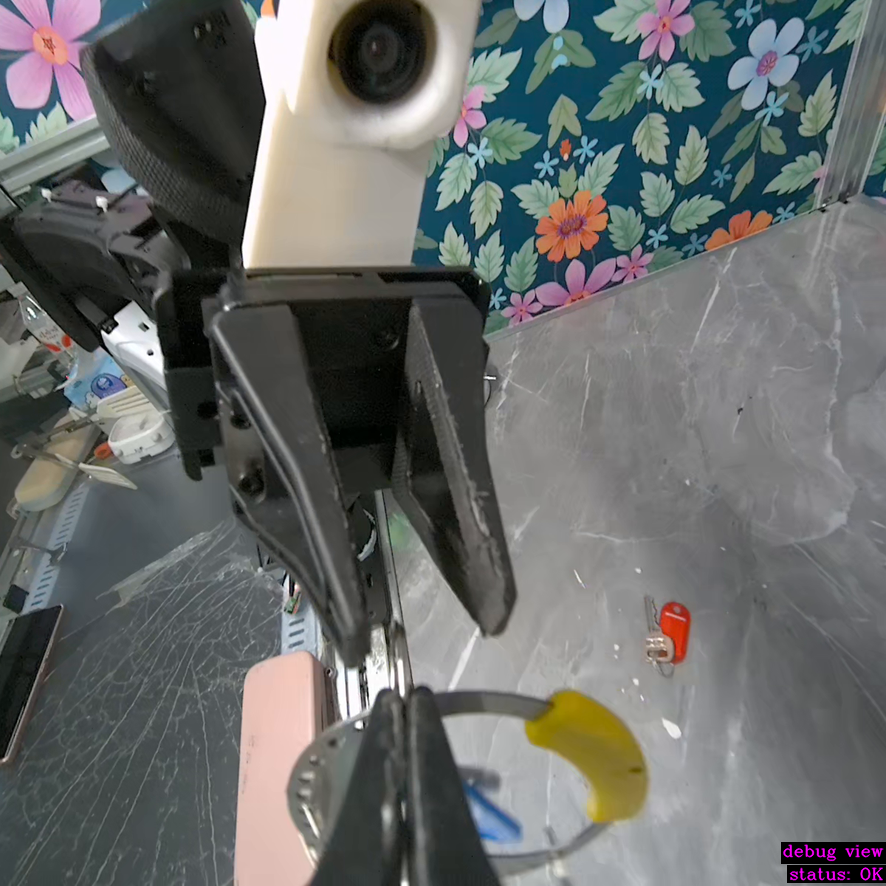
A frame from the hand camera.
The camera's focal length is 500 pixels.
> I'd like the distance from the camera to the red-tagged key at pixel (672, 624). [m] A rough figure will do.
0.41
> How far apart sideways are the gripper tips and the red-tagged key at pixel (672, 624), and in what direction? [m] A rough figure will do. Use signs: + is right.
0.22
